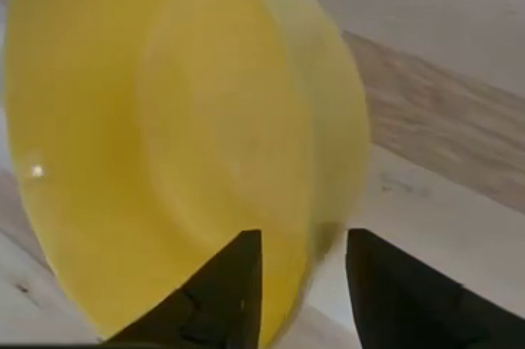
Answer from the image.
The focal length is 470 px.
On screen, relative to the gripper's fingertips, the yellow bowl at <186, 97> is higher.
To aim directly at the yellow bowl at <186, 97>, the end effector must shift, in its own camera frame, up.
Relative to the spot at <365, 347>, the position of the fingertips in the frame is higher.
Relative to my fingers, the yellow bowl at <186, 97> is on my left.
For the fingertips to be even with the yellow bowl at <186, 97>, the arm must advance 5.9 cm.
